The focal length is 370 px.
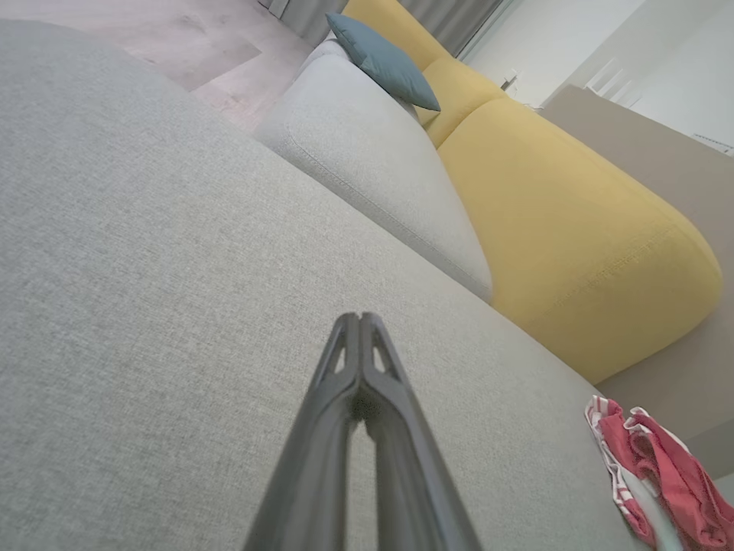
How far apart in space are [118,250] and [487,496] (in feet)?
0.942

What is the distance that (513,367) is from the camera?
0.430 m

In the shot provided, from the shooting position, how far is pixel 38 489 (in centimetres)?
12.2

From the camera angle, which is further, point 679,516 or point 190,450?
point 679,516

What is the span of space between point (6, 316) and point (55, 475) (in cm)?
6.9

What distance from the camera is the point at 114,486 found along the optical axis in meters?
0.136

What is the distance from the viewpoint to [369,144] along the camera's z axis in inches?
29.70

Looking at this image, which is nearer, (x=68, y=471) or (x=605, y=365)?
(x=68, y=471)

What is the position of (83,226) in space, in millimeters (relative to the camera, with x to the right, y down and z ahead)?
(-152, -27, 194)

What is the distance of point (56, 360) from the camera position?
0.147 metres

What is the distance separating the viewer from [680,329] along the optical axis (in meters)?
0.757

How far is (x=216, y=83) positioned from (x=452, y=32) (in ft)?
8.823

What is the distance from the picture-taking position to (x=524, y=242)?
34.70 inches

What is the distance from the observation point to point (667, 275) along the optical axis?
68.2 cm

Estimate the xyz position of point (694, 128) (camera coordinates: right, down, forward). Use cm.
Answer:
(121.1, -54.6, 138.1)

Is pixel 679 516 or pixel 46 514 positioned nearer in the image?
pixel 46 514

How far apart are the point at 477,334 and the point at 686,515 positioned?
267 mm

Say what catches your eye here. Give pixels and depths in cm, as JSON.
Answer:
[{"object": "blue pillow", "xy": [384, 60], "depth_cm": 158.1}]
